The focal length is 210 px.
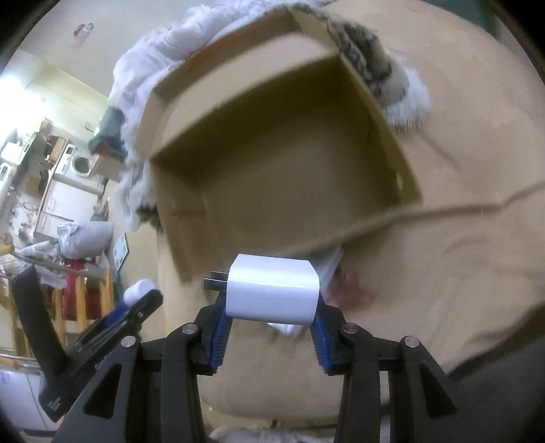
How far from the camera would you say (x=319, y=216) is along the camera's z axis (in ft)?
0.877

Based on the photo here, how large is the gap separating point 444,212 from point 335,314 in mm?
229

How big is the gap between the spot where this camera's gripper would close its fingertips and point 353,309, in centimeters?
14.6

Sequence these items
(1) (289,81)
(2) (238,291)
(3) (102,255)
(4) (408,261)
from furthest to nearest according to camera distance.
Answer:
(3) (102,255)
(4) (408,261)
(1) (289,81)
(2) (238,291)

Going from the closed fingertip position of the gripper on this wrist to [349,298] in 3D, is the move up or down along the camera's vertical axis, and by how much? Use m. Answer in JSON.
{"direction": "down", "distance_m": 0.038}

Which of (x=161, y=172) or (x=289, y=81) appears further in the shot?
(x=161, y=172)

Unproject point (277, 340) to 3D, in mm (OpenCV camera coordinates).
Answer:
(9, 139, 253)

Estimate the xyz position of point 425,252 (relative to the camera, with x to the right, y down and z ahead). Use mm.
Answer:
(185, 20, 201)

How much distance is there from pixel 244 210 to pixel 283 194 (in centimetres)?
6.5

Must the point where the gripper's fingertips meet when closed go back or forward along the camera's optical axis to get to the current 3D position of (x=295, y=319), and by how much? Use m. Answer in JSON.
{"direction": "back", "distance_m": 0.047}

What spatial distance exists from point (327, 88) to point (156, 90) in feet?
1.008

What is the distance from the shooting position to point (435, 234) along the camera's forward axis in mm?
199

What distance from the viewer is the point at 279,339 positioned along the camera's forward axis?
253mm

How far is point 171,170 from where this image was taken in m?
0.274

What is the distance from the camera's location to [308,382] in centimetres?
22.0

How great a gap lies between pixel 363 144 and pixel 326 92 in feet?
0.283

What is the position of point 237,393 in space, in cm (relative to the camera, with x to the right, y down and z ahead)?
(-5.2, 24.3, 25.4)

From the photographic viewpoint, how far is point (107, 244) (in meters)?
1.543

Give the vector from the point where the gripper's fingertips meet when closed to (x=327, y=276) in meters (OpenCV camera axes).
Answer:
(0.061, 0.009, 0.094)

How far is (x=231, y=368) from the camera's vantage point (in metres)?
0.270

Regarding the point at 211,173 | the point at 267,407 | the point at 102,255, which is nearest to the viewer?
the point at 267,407

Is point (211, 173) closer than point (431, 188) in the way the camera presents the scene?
No

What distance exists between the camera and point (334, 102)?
247 mm

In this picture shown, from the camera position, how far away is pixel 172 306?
35.3 centimetres

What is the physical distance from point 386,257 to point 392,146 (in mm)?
128

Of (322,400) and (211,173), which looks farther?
(211,173)

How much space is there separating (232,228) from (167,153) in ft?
0.487
